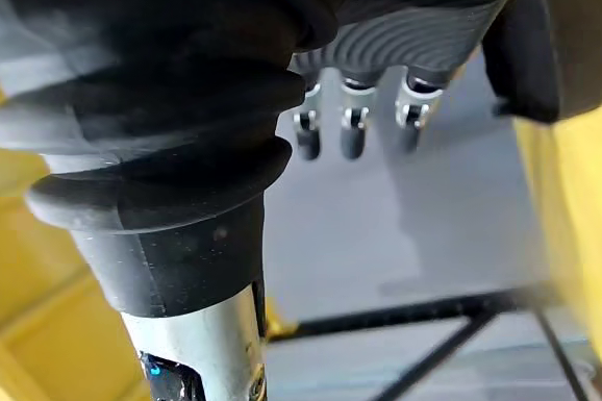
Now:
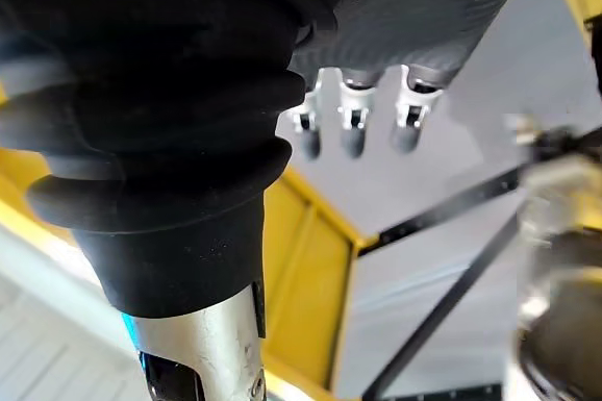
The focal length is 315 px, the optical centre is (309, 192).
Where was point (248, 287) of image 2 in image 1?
on the gripper
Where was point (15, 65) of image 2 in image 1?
on the gripper
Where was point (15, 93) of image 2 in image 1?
on the gripper
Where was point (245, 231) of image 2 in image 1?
on the gripper
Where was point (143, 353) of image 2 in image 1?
on the gripper
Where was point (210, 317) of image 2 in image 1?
on the gripper
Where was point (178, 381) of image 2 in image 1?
on the gripper
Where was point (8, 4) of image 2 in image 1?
on the gripper
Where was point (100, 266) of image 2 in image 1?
on the gripper
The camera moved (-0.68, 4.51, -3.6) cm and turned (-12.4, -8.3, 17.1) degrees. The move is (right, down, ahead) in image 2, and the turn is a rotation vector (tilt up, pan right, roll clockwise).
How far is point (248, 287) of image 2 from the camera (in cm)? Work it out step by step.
Match in image 1: it moves with the camera, so can't triangulate
Depth ~ 7.9 cm
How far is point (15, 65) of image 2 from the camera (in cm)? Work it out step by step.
Match in image 1: it moves with the camera, so can't triangulate
Depth ~ 4.4 cm
